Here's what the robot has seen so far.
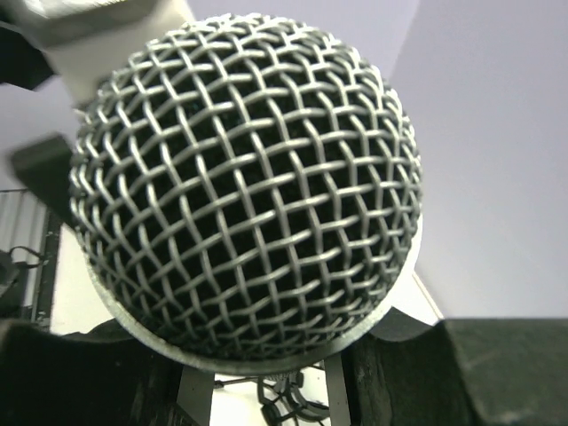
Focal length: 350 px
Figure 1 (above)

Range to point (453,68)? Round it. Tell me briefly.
The distance from the camera to point (453,68) is 65 cm.

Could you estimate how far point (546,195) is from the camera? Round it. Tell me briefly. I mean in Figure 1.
Measured from the camera, point (546,195) is 52 cm away.

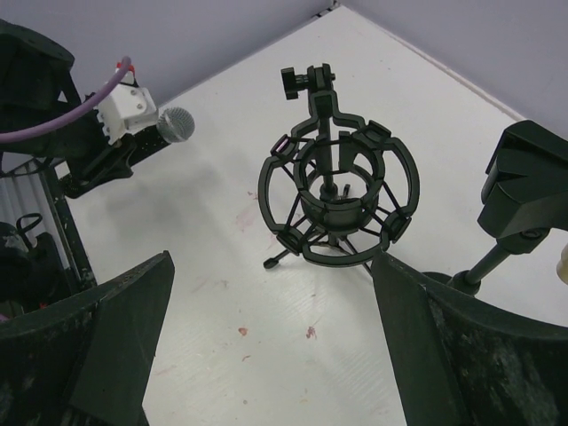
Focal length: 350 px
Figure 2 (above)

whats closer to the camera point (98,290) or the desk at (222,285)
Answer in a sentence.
Between point (98,290) and the desk at (222,285), the lens is nearest to point (98,290).

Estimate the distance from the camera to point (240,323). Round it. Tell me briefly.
Point (240,323) is at a depth of 48 cm.

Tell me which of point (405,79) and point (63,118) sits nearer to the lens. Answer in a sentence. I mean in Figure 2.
Of point (63,118) and point (405,79), the one nearer the lens is point (63,118).

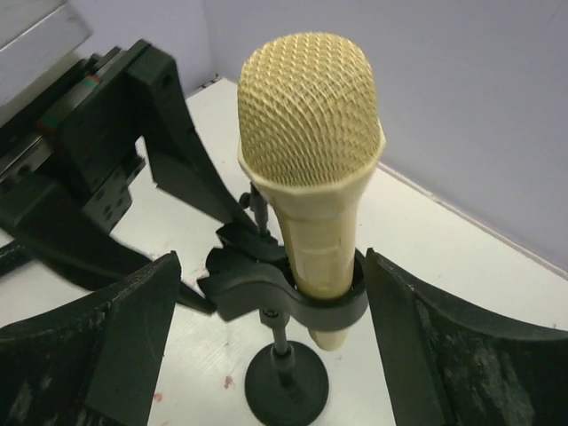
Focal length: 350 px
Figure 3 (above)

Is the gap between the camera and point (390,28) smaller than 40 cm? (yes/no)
No

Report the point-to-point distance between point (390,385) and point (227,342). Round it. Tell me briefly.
The distance from point (390,385) to point (227,342) is 41 cm.

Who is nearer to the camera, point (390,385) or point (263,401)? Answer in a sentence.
The nearer to the camera, of point (390,385) and point (263,401), is point (390,385).

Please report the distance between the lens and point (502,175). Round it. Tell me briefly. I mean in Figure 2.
Measured from the camera, point (502,175) is 18 cm away.

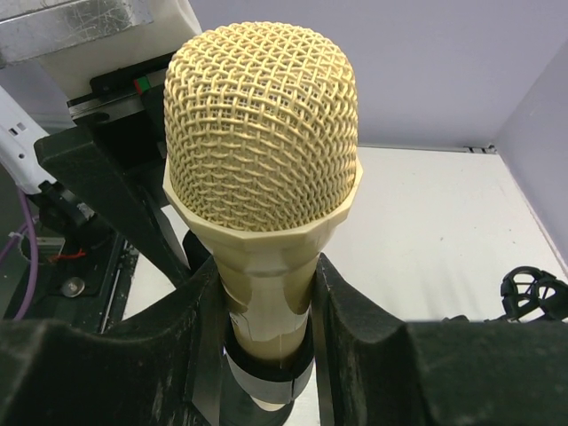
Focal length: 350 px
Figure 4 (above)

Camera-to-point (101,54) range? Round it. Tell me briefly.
Point (101,54) has a depth from the camera of 12 cm.

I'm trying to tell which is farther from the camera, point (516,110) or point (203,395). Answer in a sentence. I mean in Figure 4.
Looking at point (516,110) and point (203,395), the one further back is point (516,110).

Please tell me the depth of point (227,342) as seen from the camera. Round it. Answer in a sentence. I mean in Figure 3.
The distance from the camera to point (227,342) comes out to 49 cm.

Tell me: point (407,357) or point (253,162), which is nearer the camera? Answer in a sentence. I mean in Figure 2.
When point (407,357) and point (253,162) are compared by distance to the camera, the closer is point (407,357).

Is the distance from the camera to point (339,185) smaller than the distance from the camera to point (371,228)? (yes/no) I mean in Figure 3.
Yes

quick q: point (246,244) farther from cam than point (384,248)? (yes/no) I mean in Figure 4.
No

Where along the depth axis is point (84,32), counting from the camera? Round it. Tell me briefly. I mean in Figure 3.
The camera sees point (84,32) at a depth of 10 cm.

